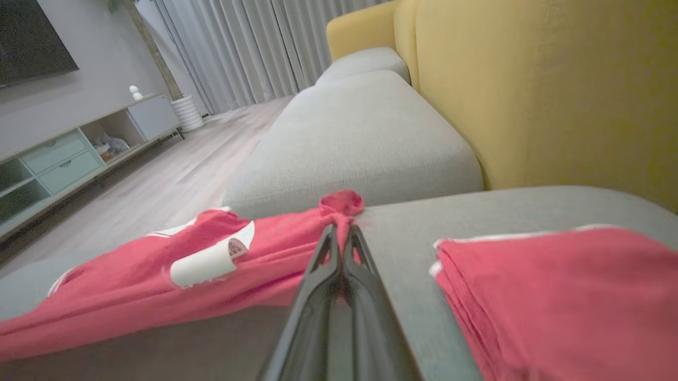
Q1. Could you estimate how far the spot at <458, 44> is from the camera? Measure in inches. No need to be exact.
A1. Maybe 23 in.

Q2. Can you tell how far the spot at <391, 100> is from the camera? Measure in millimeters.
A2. Depth: 759 mm.

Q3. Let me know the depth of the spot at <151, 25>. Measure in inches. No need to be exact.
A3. That's 114 in.

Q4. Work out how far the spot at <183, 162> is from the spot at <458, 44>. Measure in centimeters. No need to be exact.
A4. It's about 213 cm.

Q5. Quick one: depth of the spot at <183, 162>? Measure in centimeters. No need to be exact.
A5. Close to 207 cm.

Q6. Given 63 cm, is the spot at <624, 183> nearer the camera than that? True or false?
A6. True.

